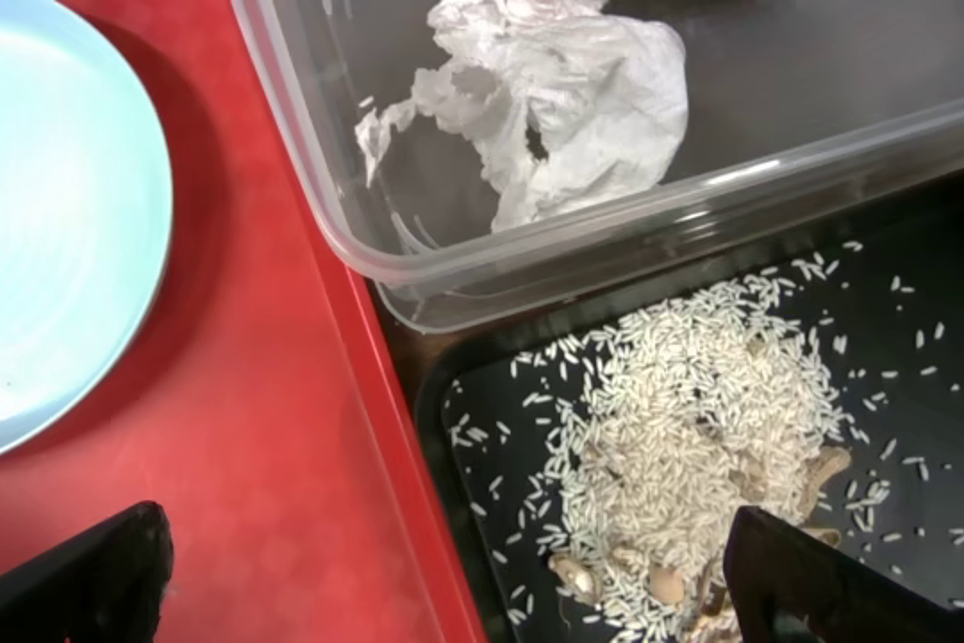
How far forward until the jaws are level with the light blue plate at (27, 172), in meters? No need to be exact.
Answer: 0.15
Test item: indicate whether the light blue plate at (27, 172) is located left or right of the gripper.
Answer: left
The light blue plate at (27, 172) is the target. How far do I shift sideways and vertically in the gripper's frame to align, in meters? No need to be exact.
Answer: left 0.16, then up 0.03
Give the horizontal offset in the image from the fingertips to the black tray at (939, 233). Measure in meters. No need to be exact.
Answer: right 0.20
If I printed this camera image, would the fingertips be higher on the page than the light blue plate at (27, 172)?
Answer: no
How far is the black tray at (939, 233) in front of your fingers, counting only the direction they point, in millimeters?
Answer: 160
